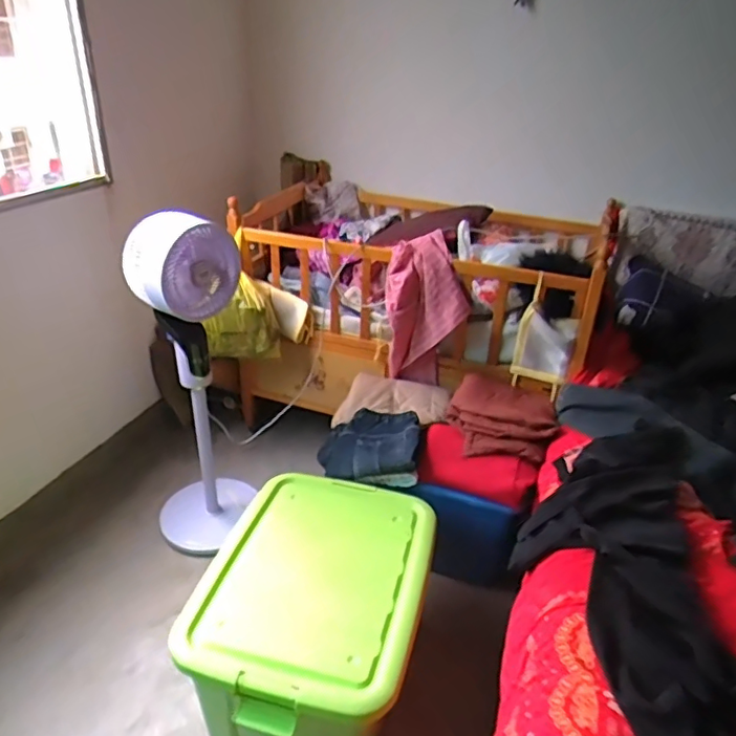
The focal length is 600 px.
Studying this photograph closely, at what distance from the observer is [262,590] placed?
128.0 centimetres

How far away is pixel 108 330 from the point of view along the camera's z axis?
209.0cm

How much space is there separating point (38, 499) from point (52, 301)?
633 mm

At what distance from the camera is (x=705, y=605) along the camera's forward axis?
112.1 centimetres

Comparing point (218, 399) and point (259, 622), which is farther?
point (218, 399)

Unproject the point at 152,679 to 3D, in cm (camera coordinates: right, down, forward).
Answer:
(-54.3, 78.7, 150.4)

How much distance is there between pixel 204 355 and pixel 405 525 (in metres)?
0.72

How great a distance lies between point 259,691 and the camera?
1.10m

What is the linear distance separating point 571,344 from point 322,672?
1131 millimetres

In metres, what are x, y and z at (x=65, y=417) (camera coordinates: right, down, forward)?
(-1.064, 0.175, 2.097)

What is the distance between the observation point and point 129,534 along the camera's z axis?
2025 millimetres

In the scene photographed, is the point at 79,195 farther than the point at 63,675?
Yes

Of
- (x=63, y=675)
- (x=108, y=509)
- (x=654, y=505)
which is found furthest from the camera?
(x=108, y=509)

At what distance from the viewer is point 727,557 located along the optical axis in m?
1.22

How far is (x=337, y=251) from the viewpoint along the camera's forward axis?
6.509ft

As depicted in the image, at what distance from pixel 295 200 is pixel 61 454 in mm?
1242

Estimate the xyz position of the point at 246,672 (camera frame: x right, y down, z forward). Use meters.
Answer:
(-0.225, 0.567, 1.109)

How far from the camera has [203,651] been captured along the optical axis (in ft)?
3.75

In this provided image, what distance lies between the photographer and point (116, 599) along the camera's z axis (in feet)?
6.17

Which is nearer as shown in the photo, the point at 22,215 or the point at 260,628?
the point at 260,628

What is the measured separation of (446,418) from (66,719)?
48.05 inches

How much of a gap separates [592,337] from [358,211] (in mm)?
1123

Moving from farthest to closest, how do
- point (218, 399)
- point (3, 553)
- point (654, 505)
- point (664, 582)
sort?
point (218, 399) > point (3, 553) > point (654, 505) > point (664, 582)
